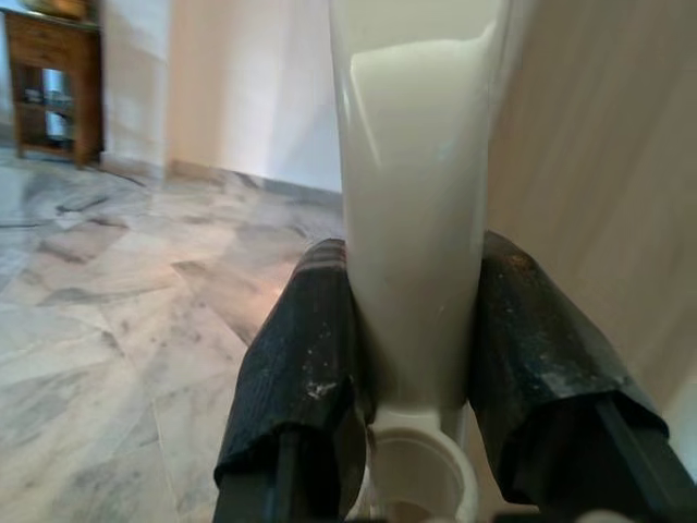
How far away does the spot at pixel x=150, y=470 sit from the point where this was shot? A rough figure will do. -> 88 cm
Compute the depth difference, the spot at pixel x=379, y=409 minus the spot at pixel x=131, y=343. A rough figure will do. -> -111 cm
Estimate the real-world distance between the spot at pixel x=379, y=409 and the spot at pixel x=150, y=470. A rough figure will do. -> 99 cm
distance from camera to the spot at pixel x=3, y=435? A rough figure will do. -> 88 cm
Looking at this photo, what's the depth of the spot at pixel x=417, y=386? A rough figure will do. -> 7 cm
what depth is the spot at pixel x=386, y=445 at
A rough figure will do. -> 7 cm
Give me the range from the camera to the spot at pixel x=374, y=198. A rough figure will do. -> 6 cm
